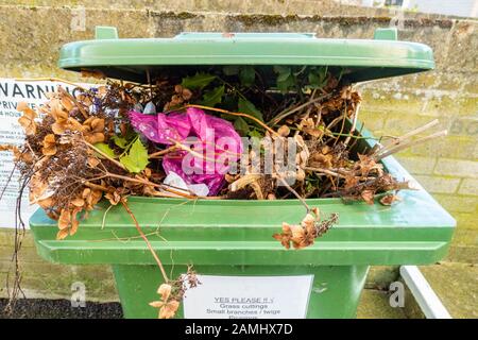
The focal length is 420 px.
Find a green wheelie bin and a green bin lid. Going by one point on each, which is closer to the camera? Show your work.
Green wheelie bin: at (243, 222), depth ≈ 60.8 cm
Green bin lid: at (246, 52), depth ≈ 53.4 cm
Compare the depths: 53.4 < 60.8
Closer: green bin lid
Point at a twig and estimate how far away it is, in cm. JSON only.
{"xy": [147, 241], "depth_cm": 60.0}
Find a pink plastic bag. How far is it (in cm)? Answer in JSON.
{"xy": [197, 138], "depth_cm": 65.2}
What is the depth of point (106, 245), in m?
0.614
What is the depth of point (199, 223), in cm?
60.8
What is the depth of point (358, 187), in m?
0.642
